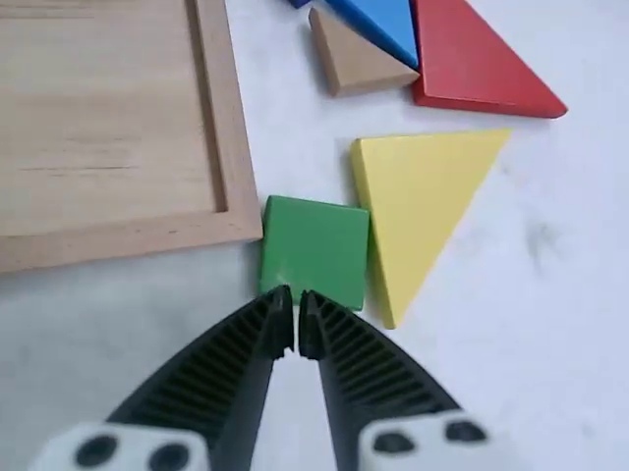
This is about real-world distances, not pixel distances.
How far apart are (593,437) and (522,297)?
0.198ft

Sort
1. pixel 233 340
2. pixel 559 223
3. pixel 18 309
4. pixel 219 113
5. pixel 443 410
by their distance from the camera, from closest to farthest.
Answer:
pixel 443 410 < pixel 233 340 < pixel 18 309 < pixel 219 113 < pixel 559 223

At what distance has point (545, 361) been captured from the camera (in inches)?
6.79

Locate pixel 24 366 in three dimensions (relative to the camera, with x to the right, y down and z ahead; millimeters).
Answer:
(-88, 38, 129)

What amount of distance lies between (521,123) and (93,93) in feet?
0.547

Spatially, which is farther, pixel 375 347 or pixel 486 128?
pixel 486 128

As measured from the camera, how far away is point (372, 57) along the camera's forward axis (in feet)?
0.566

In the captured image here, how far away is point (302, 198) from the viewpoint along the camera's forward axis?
0.526 feet

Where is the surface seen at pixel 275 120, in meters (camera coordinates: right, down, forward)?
(-0.019, -0.043, 0.163)

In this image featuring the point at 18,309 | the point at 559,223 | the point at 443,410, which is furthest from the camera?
the point at 559,223

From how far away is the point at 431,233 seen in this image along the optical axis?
0.170 m

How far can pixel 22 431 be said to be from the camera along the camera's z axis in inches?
4.95

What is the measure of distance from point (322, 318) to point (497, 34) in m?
0.154

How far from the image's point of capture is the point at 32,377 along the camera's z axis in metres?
0.129

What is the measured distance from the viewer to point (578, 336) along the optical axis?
0.178 m

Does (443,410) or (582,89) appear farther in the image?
(582,89)

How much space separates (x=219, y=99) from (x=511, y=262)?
127 mm

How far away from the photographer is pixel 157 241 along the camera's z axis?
14.4 centimetres

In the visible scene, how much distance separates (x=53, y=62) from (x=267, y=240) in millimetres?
92

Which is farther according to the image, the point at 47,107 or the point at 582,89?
the point at 582,89

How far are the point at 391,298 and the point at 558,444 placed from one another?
86mm

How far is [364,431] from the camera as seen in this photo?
2.99 inches

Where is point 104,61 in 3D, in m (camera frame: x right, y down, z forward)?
(-0.076, -0.059, 0.151)
